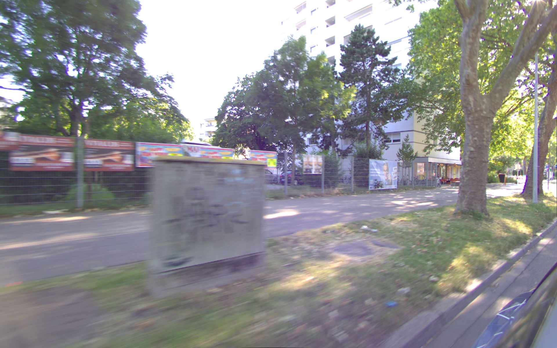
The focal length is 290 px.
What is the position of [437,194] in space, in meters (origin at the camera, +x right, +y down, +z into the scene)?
(8.88, 1.26, 15.73)

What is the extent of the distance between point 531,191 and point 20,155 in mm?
22777

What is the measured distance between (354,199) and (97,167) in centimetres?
921

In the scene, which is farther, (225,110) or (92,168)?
(225,110)

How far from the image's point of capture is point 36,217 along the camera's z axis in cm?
665

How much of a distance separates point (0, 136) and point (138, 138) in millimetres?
3286

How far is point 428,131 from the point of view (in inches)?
1170

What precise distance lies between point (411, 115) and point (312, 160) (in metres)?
25.8

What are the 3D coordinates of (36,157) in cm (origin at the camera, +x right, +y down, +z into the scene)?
(-584, -30, 705)

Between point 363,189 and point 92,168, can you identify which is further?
point 363,189

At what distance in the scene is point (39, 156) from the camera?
279 inches

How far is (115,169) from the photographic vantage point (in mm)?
8163

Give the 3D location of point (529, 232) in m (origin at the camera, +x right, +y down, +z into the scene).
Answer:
(6.02, 1.41, 6.79)

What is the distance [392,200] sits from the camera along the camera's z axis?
12087 millimetres

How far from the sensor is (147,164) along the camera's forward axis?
875 cm

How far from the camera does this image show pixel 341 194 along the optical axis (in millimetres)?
14154

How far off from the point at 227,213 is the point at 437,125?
89.3ft

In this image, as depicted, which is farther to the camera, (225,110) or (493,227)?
(225,110)

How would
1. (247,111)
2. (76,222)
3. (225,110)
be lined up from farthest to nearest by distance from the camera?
(225,110)
(247,111)
(76,222)

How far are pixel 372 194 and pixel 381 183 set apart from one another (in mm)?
2700

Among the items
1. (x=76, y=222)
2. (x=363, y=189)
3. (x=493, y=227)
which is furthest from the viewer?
(x=363, y=189)

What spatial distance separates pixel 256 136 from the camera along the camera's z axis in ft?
121

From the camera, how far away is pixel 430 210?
30.5ft
